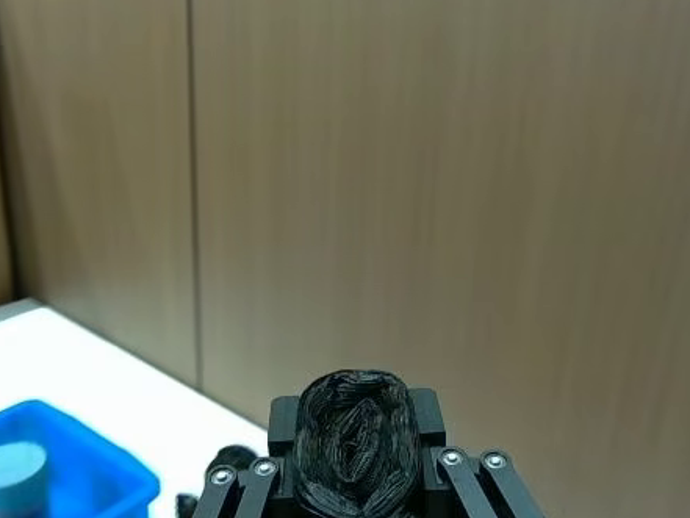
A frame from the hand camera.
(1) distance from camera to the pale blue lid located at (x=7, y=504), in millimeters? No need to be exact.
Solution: Around 427 millimetres
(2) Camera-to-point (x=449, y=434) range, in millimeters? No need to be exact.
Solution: Around 490 millimetres
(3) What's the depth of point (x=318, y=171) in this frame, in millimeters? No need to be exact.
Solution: Around 508 millimetres
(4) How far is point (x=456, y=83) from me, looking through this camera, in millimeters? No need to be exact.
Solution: Around 414 millimetres
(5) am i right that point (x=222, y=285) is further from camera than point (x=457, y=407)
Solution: Yes
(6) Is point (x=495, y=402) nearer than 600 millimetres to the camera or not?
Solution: Yes
